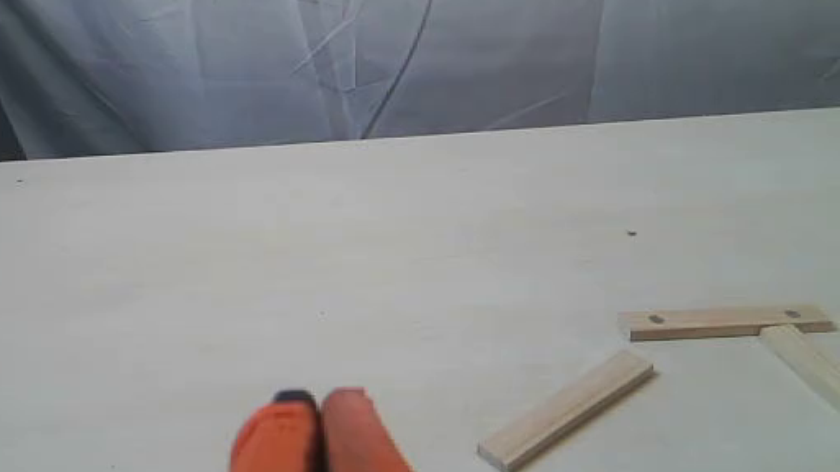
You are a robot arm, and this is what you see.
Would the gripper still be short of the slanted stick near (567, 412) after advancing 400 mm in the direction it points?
No.
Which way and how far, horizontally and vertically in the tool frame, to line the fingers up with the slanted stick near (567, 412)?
It's 12.0 cm to the right and 14.4 cm down in the gripper's frame.
